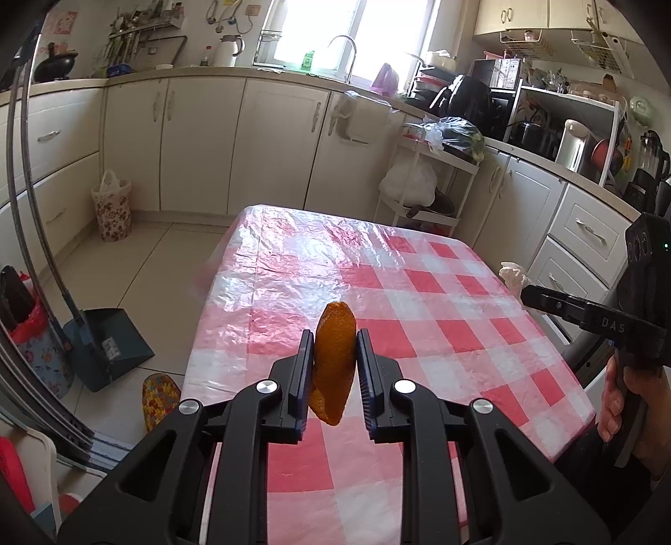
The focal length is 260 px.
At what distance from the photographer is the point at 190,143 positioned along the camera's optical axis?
91.6cm

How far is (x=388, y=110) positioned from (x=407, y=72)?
0.888 meters

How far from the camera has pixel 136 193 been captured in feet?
3.155

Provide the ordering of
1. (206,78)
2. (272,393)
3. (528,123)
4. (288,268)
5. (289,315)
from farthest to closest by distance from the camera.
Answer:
(528,123) → (206,78) → (288,268) → (289,315) → (272,393)

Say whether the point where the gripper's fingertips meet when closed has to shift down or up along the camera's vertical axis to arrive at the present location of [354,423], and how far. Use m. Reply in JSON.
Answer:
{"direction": "down", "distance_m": 0.076}

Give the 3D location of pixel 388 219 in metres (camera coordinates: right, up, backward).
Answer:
(0.258, 0.249, -1.151)

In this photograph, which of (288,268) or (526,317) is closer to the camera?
(288,268)

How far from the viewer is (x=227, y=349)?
0.194 meters

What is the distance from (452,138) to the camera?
910 millimetres

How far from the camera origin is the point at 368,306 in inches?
11.54

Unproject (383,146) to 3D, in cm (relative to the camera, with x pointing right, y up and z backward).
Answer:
(23.0, 58.4, -106.3)

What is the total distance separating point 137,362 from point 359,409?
0.667 metres

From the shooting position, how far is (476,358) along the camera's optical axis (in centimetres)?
25.7

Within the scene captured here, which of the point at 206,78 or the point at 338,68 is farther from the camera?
the point at 338,68

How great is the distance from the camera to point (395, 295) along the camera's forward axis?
326 mm

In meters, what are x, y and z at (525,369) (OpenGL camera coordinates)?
(0.252, -0.125, -0.251)

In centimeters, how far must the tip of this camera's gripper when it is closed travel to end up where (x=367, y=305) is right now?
17.1

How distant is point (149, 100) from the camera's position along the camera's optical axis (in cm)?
72.5

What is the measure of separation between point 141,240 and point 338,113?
1045mm

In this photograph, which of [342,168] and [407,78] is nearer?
[342,168]

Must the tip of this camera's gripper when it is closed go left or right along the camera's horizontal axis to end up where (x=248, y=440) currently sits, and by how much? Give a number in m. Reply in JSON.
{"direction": "left", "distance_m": 0.021}

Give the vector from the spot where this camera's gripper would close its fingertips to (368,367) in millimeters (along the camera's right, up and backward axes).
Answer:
(14, 0, 40)

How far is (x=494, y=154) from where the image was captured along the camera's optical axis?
0.928 metres

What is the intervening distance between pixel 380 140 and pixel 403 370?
1087 millimetres

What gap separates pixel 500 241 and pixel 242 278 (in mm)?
1055

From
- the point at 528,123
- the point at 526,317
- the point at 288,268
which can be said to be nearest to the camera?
the point at 288,268

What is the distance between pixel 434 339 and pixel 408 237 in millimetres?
276
